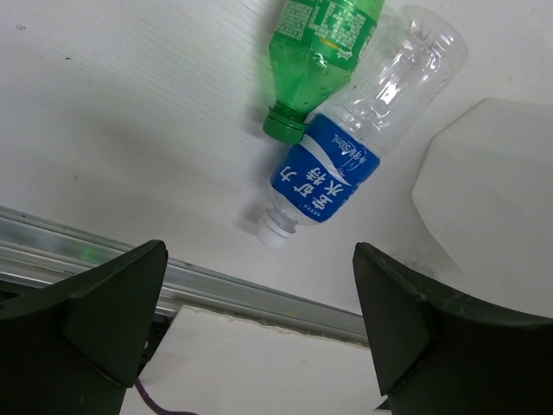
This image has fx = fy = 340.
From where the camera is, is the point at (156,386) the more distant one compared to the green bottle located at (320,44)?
Yes
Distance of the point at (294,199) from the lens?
26.7 centimetres
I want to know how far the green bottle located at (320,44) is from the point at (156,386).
41.3 centimetres
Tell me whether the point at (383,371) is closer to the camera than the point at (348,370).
Yes
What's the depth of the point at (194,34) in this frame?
23.9 centimetres
